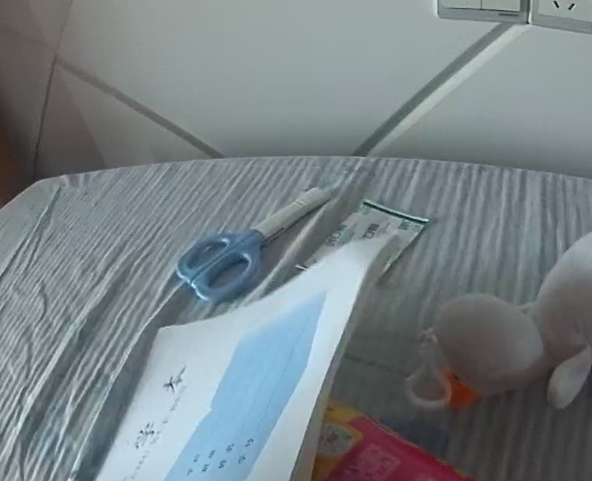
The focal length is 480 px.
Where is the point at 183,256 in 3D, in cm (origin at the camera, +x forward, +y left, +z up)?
(35.9, 8.5, -1.0)

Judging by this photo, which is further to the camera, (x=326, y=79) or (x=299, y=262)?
(x=326, y=79)

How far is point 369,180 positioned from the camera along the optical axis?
0.385 m

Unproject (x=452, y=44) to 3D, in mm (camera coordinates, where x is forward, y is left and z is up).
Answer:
(427, -142, 199)

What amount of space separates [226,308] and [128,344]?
7.4 cm

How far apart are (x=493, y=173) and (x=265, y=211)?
0.184m

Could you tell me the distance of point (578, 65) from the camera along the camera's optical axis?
0.385 m

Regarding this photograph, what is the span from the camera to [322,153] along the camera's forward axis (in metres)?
0.574

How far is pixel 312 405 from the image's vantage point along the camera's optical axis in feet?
0.464

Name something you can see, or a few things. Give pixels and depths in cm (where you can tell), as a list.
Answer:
- book (236,425)
- grey plush toy (558,316): 20.7 cm
- white pen (294,215): 36.1 cm
- paper packet (378,230)

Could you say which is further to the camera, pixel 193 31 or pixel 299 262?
pixel 193 31

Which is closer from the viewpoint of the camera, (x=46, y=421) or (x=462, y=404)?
(x=462, y=404)

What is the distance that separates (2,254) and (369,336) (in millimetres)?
429

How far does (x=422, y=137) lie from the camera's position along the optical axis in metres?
0.510

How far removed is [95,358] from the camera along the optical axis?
12.41 inches

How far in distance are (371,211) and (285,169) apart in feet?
0.350

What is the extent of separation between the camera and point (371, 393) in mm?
244

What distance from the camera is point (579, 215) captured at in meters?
0.310
